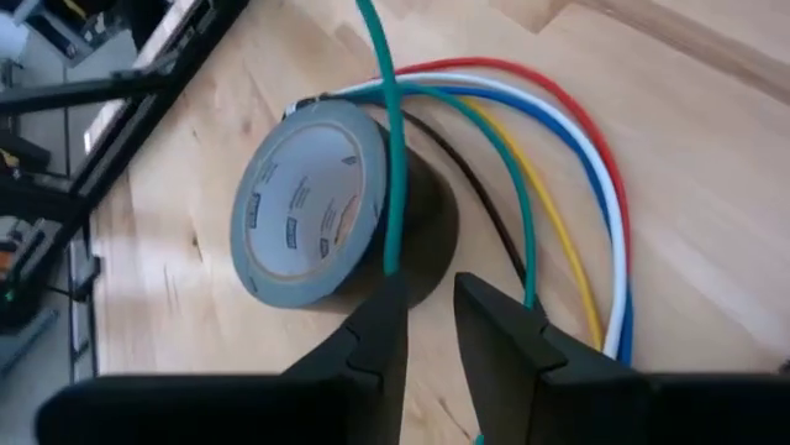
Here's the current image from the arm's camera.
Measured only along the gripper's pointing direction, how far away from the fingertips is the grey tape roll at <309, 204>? approx. 0.142 m
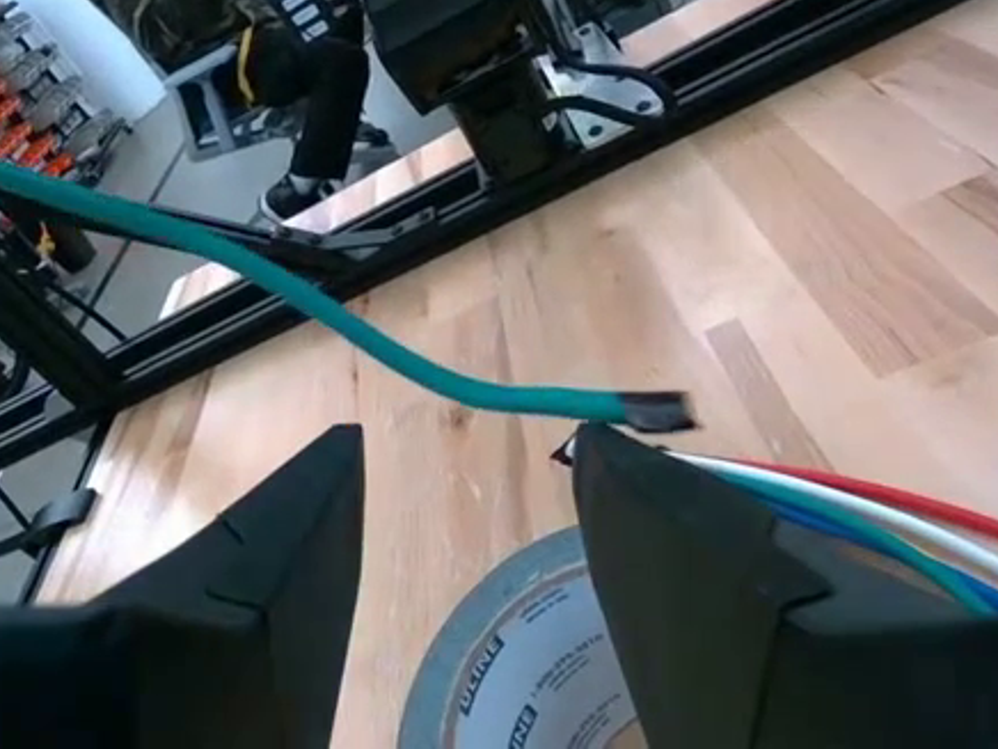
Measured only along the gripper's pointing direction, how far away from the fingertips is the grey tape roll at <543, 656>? approx. 0.055 m
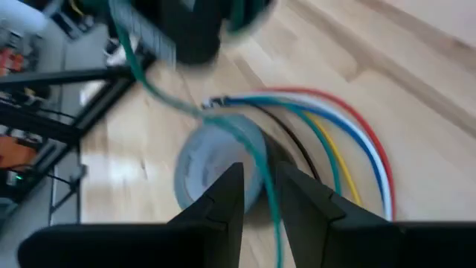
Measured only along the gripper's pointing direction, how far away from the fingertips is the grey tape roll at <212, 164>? approx. 0.145 m
